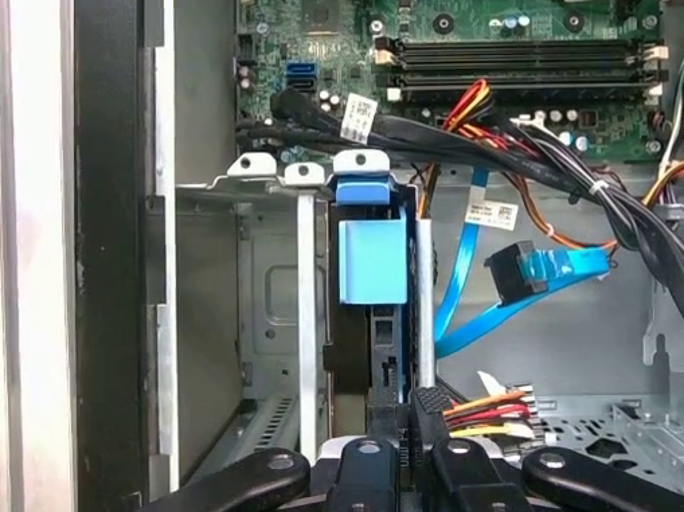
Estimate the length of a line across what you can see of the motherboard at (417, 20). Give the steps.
True size ≈ 24.2 cm
Edges: (238, 20), (660, 20)
Apparent size = 660 - 238 = 422 px
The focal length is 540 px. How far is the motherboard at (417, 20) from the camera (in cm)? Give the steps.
Depth = focal length · true size / apparent size = 540 · 24.2 / 422 = 31.0 cm
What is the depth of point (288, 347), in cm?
31.8
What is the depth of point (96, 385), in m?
0.15
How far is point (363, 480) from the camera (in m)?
0.10
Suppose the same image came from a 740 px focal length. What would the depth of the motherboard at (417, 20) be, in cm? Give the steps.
Depth = focal length · true size / apparent size = 740 · 24.2 / 422 = 42.4 cm
